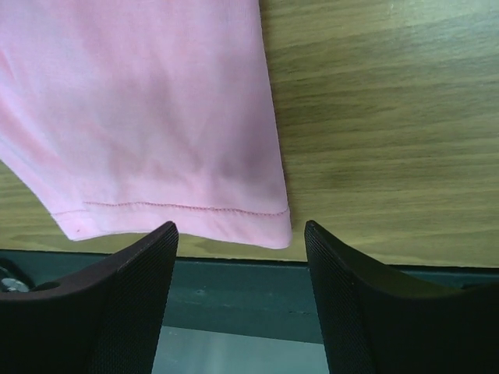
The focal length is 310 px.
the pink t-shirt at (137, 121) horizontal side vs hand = Left.
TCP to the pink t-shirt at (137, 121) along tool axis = 47 millimetres.
